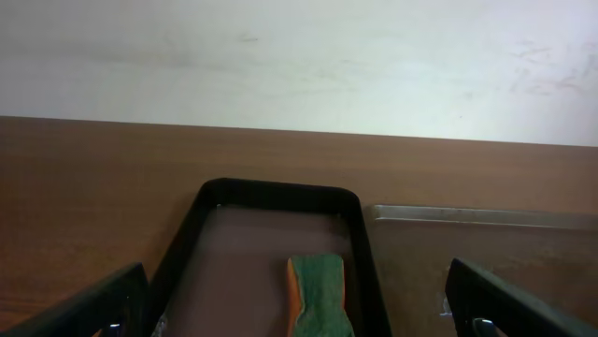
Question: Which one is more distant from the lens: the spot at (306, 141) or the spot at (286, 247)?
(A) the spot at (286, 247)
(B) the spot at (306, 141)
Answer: (B)

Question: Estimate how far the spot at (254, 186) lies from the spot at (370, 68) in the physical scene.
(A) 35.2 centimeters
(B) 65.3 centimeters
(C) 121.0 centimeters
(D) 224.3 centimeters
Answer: (A)

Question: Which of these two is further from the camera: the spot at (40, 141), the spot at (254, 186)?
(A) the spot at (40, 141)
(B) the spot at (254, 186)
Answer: (A)

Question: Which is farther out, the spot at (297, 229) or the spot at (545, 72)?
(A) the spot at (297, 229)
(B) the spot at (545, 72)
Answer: (B)

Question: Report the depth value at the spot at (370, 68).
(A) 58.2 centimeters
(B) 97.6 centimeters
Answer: (A)

